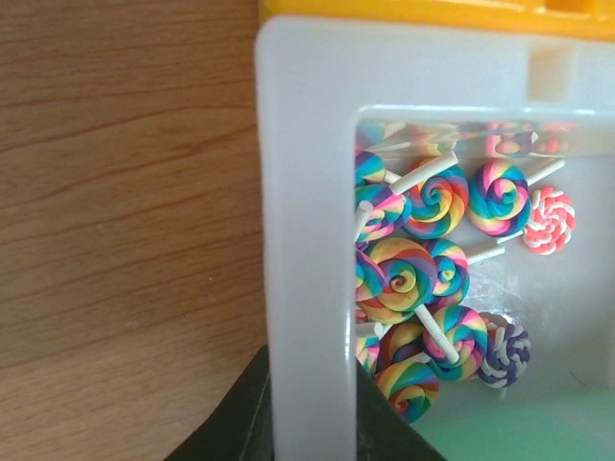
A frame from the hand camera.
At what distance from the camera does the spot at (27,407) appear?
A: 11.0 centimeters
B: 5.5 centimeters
A
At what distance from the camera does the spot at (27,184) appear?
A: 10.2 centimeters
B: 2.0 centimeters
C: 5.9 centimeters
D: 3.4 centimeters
A
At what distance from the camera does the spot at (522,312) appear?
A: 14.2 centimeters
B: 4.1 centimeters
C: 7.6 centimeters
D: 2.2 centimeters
A
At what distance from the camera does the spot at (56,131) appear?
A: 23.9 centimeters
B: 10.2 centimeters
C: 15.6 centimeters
B
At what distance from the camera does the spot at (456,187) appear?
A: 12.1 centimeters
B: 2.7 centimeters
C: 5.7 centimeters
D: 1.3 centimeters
A
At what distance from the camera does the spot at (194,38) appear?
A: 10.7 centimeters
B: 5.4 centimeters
A
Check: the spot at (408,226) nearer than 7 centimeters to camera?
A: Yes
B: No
B
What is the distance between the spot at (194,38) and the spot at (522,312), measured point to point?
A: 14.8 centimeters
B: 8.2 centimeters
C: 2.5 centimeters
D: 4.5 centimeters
A
